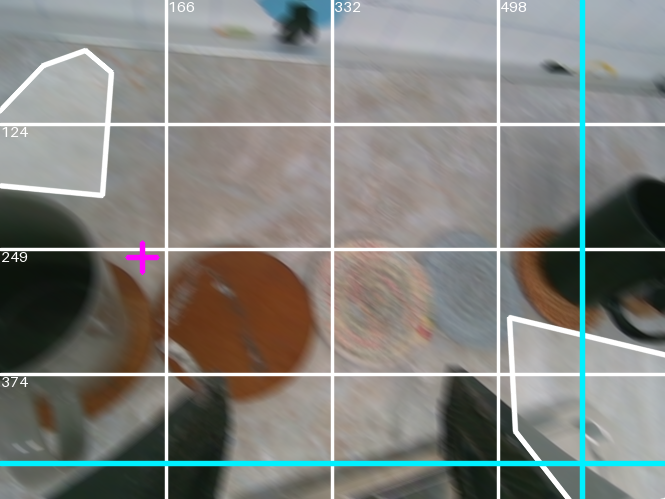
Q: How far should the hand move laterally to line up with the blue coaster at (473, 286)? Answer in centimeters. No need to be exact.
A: right by 13 cm
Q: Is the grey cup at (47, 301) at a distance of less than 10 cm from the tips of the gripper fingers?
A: no
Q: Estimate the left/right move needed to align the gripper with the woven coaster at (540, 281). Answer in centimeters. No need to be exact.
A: right by 20 cm
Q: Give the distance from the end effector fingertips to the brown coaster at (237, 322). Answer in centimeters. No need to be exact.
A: about 20 cm
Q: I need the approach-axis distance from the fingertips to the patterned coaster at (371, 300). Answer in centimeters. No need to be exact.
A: about 21 cm
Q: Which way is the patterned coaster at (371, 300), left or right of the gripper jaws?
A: right
